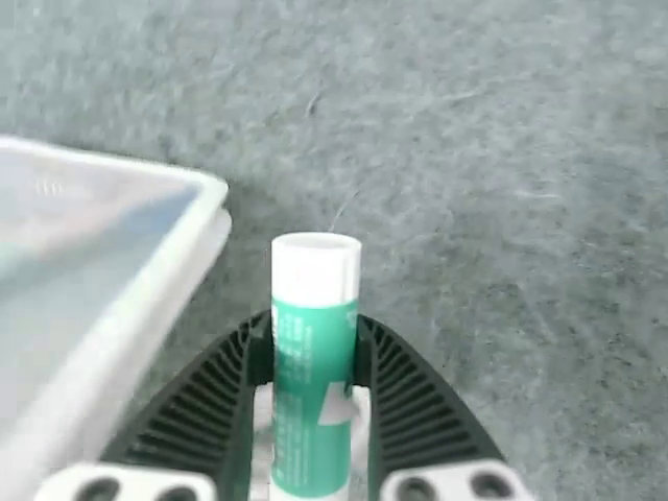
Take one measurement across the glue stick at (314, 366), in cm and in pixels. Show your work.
True span ≈ 2.1 cm
Edge pixels: (275, 366), (352, 367)
Span in pixels = sqrt((352 - 275)^2 + (367 - 366)^2) = 77 px
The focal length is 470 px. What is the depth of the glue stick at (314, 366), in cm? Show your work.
Distance from the camera = focal length * true span / span in pixels = 470 * 2.1 / 77 = 12.8 cm
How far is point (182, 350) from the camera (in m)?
0.24
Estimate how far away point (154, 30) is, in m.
0.28
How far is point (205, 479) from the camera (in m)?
0.08
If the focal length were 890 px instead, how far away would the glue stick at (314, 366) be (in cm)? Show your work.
Distance from the camera = focal length * true span / span in pixels = 890 * 2.1 / 77 = 24.3 cm
